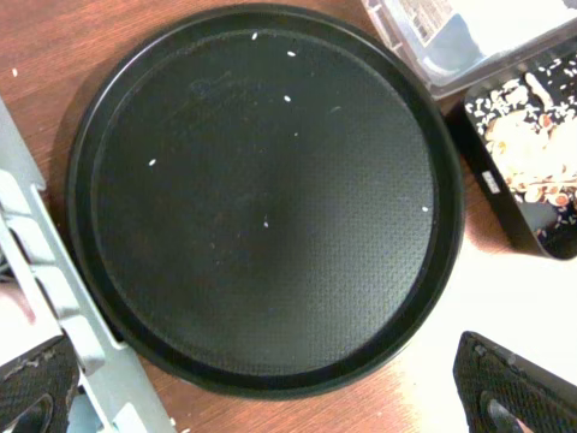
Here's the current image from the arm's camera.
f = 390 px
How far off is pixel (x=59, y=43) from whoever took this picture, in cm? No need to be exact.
Roughly 36 centimetres
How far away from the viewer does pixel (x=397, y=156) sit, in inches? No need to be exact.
Roughly 16 inches
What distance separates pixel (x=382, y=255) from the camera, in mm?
Roughly 380 millimetres
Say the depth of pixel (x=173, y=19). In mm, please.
Roughly 380 millimetres
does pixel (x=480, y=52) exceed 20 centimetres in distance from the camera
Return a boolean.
True
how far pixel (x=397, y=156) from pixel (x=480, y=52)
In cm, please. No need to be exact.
Roughly 11 centimetres
